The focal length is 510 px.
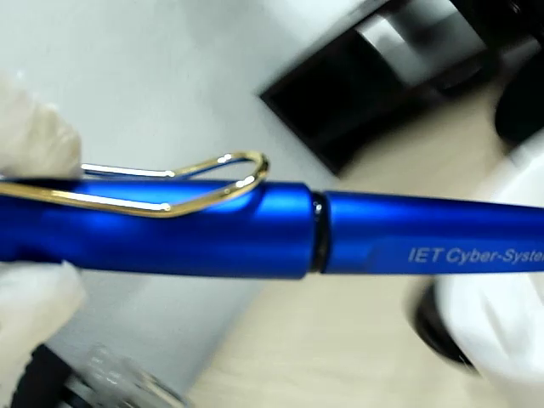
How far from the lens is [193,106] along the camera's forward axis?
0.477 metres

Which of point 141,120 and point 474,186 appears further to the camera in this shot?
point 141,120

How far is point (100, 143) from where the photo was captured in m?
0.415

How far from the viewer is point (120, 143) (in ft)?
1.396

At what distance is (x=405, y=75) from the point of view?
434 mm

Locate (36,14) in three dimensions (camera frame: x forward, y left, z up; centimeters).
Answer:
(39.3, 25.7, 20.0)

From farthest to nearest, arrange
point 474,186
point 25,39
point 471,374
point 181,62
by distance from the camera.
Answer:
point 181,62 > point 25,39 > point 474,186 > point 471,374

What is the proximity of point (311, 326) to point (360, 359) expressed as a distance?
0.065 m

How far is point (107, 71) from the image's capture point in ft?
1.416

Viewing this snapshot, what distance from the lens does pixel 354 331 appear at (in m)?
0.276

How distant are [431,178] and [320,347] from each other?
5.73 inches

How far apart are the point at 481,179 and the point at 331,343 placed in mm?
136

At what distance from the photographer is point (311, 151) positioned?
0.521 metres

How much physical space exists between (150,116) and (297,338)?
0.255 m

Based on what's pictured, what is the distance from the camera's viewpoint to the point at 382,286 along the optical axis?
289mm

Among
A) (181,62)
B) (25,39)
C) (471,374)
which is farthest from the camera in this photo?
(181,62)

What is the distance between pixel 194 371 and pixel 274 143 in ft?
0.815

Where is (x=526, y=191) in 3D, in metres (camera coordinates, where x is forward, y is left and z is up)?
(0.137, -0.069, 0.007)

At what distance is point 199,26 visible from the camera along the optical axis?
0.507 metres

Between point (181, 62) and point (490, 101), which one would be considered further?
point (181, 62)

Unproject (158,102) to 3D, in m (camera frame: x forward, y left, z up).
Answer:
(0.456, 0.130, 0.108)

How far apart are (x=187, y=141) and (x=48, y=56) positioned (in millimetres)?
168
